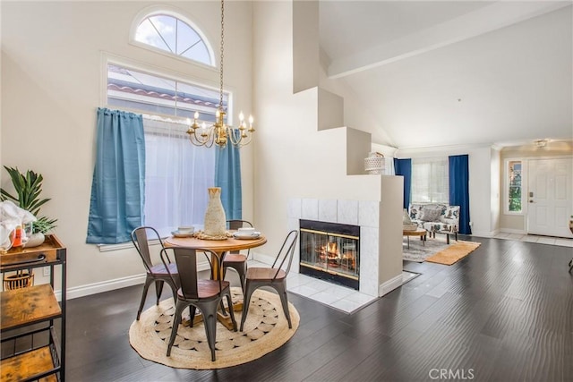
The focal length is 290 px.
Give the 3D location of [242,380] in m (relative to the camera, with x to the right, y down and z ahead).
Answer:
(-0.30, 1.28, 1.98)

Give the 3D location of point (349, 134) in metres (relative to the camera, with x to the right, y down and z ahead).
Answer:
(0.82, -0.73, 3.80)

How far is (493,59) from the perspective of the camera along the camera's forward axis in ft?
18.3

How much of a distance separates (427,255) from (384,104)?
408 cm

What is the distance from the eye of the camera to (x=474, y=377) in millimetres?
2014

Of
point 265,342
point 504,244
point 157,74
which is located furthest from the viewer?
point 504,244

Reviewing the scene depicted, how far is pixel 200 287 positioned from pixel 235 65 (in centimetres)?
382

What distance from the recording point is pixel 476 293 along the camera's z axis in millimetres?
3594

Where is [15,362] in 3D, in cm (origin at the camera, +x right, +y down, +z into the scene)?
(-171, 108, 185)

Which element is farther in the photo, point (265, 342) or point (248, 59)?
point (248, 59)

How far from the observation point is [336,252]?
13.0ft

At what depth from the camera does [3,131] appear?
116 inches

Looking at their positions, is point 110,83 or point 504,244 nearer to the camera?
point 110,83

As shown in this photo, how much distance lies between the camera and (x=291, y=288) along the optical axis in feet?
12.3

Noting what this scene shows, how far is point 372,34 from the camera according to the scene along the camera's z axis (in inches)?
223

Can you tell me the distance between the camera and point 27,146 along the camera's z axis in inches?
121

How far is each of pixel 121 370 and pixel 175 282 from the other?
803mm

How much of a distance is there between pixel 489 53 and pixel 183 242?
6.34m

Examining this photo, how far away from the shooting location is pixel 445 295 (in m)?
3.54

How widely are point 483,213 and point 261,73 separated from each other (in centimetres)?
679

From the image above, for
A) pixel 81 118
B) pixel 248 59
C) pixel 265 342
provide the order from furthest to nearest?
pixel 248 59 > pixel 81 118 > pixel 265 342

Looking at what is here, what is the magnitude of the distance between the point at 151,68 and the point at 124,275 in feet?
9.07
